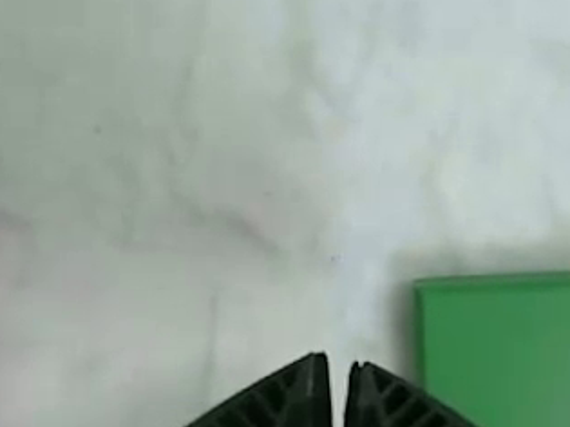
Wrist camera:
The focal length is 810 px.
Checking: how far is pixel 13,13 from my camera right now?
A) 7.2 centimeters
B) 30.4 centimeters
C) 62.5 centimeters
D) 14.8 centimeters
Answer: D
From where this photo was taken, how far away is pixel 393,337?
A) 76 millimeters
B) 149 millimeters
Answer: B
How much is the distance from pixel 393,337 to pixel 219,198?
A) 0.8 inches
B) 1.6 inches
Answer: B
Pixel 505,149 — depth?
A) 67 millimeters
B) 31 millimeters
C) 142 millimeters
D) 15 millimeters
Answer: C
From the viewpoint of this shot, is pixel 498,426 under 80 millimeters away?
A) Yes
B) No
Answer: B
